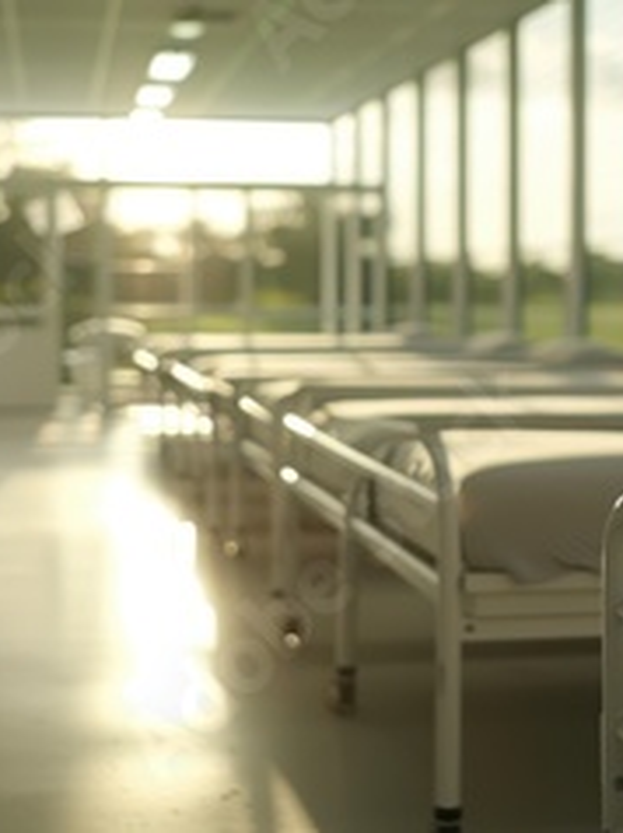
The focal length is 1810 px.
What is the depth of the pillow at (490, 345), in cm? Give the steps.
Edges: (463, 345), (526, 343)
True size ~ 29.7 cm
Size in the image = sqrt((526 - 463)**2 + (345 - 343)**2) = 63 px
Depth = focal length * true size / size in the image = 1810 * 29.7 / 63 = 853.3 cm
